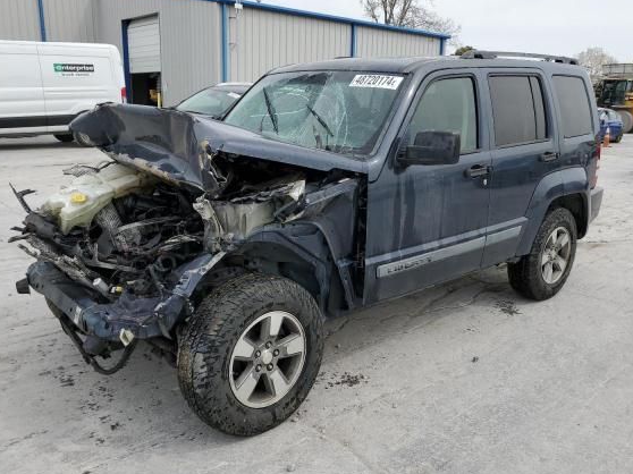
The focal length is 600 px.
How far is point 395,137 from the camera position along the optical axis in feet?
11.5

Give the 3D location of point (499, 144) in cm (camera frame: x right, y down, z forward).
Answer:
(130, -66, 425)

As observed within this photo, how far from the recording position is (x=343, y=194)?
331 centimetres

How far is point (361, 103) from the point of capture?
378 centimetres

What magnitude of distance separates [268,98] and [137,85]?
1994 cm

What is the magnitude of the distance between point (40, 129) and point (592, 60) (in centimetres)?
7691

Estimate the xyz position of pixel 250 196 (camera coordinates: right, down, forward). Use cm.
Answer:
(-34, -20, 303)

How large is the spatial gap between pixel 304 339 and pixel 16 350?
2.10 m

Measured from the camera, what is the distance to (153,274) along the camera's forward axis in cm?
288

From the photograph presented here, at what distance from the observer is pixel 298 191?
301 centimetres

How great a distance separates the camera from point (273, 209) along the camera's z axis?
308 cm

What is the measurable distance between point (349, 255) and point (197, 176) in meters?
1.06

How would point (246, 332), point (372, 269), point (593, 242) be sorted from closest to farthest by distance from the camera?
point (246, 332)
point (372, 269)
point (593, 242)

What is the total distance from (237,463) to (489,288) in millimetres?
3329

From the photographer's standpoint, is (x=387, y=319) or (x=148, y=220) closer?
(x=148, y=220)

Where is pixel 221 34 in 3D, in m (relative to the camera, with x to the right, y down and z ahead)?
(-2.76, -5.90, 17.46)

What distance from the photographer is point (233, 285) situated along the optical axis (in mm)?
3007

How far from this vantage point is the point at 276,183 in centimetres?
327

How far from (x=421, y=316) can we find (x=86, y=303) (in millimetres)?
2658

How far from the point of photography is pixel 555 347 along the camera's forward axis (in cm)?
424

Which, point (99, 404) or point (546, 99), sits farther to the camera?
point (546, 99)

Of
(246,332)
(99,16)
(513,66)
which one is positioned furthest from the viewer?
(99,16)
